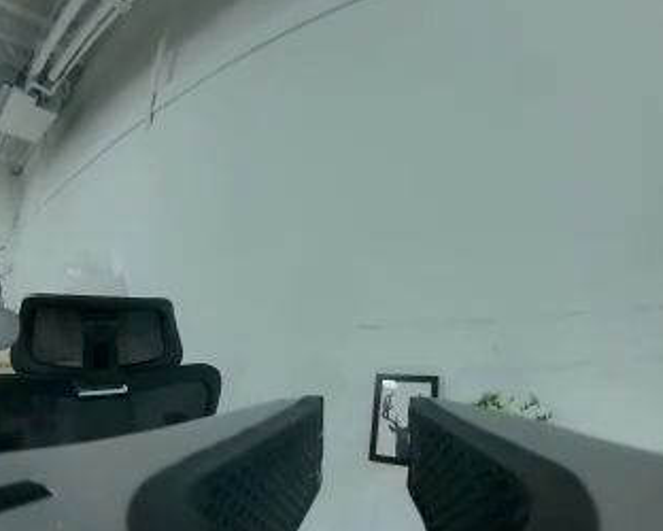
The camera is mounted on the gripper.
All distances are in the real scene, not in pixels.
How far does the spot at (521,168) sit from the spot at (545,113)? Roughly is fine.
155mm
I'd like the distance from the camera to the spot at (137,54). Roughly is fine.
1928mm
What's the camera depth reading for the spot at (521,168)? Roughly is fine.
638mm
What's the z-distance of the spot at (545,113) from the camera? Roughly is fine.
612mm
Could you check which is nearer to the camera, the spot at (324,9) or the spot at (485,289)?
the spot at (485,289)
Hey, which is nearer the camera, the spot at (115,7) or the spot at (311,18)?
the spot at (311,18)
